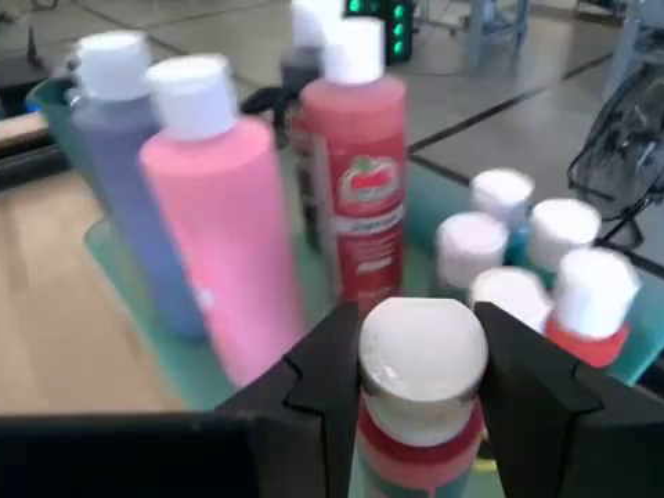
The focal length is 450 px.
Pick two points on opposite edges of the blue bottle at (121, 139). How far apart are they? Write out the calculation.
True span ≈ 14.8 cm
Opposite edges: (100, 33), (155, 311)
Span in pixels = √((155 - 100)² + (311 - 33)²) = 283 px
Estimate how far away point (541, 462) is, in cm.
7.0
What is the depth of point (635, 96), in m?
1.574
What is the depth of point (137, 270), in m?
0.244
